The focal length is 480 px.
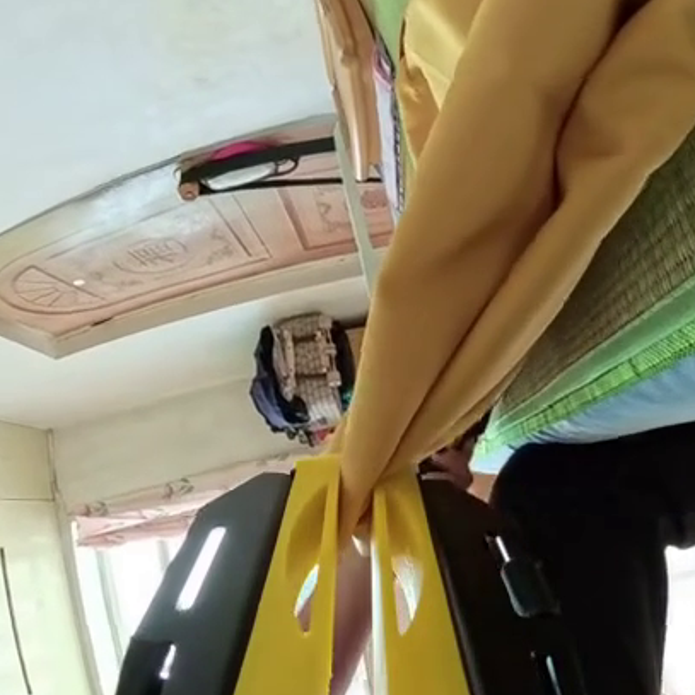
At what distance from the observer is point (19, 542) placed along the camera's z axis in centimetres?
299.4

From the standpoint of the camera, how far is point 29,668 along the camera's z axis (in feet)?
8.46

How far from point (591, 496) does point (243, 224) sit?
1857mm

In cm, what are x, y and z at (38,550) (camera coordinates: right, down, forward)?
(-254.4, 148.6, 316.0)

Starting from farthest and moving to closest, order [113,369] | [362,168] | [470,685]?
1. [113,369]
2. [362,168]
3. [470,685]

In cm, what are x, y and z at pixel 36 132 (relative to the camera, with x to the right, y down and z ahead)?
(-88.6, -68.4, 120.7)

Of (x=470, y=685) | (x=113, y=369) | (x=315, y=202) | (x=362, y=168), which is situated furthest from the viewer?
(x=113, y=369)

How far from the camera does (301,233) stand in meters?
2.17

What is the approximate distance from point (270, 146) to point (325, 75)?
308 millimetres

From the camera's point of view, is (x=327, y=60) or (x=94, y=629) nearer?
(x=327, y=60)

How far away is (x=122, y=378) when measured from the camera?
121.77 inches

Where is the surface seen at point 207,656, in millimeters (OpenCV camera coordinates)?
(-23, 46, 61)

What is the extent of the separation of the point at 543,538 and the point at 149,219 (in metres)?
1.83

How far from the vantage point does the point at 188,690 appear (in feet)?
0.18

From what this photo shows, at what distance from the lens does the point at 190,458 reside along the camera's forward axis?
3429 mm

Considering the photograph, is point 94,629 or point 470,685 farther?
point 94,629

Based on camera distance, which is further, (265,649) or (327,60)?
(327,60)

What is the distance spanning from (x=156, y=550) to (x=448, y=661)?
161.61 inches

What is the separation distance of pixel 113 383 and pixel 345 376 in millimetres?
1681

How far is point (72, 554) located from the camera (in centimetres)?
339.5

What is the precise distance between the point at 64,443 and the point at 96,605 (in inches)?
56.77

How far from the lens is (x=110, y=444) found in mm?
3564

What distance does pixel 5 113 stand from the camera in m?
1.10
